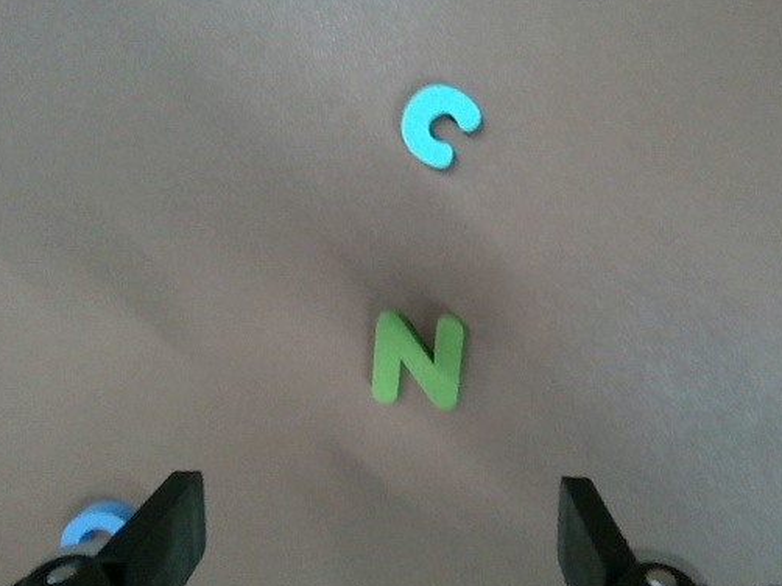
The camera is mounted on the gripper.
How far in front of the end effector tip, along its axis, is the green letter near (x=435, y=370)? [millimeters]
42 mm from the fingertips.
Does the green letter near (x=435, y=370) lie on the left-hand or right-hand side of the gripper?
Right, that's it.
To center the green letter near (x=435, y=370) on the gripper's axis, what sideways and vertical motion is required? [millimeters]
Move the gripper 15 mm to the right and 27 mm up.
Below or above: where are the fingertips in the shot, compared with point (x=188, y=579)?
The fingertips appear above point (x=188, y=579) in the shot.
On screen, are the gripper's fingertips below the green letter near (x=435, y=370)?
Yes.
